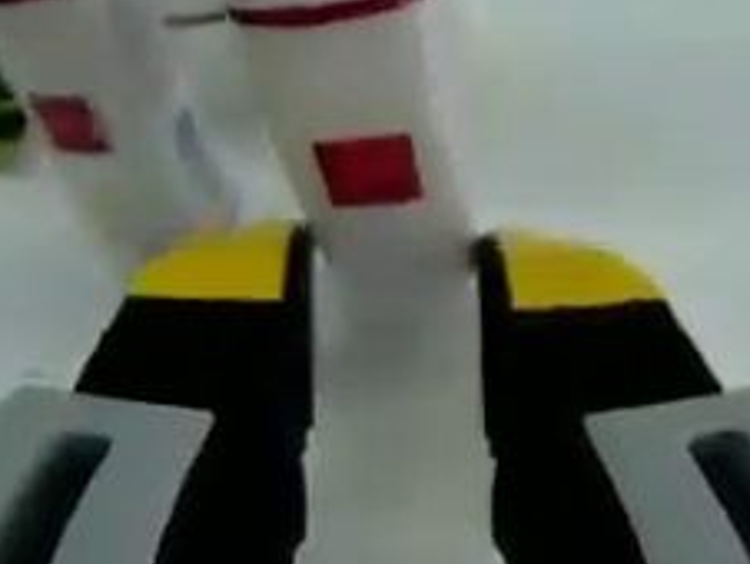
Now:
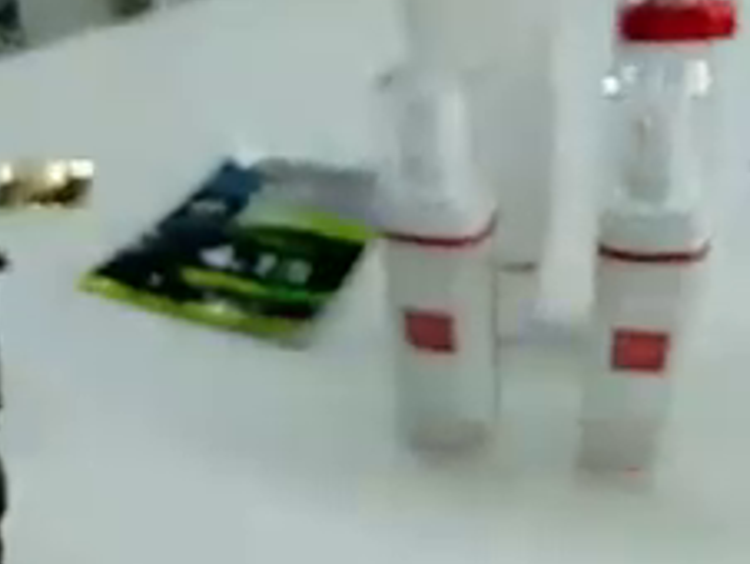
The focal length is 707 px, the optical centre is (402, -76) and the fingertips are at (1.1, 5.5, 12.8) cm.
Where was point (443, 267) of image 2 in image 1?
[46, 28]
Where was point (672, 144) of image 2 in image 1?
out of view
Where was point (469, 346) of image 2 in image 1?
[131, 138]
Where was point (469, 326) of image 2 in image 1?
[121, 110]
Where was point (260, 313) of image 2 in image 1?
out of view
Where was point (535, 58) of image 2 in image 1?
out of view
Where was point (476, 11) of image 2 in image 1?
out of view
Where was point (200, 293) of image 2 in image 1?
out of view
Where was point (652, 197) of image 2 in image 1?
out of view
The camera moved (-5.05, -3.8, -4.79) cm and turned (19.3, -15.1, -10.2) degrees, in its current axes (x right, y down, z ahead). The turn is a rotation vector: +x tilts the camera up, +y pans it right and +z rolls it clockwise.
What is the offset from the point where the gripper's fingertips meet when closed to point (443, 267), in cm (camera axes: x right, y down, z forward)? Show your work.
Match in image 1: (46, 28)
Lens distortion: too large to triangulate
Depth by eye ≈ 16.3 cm
Right of the camera ≈ 1.0 cm
Down from the camera ≈ 8.6 cm
Offset = (right, down, depth) - fingertips = (1.0, 8.6, 16.3) - (1.1, 5.5, 12.8) = (-0.1, 3.1, 3.5) cm
Would the fingertips close on that exact spot? no
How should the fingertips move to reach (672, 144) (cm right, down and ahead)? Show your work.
Match in image 1: out of view, so can't triangulate
Depth by eye ≈ 15.3 cm
Right of the camera ≈ 6.4 cm
Down from the camera ≈ 5.2 cm
Offset = (right, down, depth) - fingertips = (6.4, 5.2, 15.3) - (1.1, 5.5, 12.8) = (5.3, -0.3, 2.5) cm
Would the fingertips close on that exact spot? no
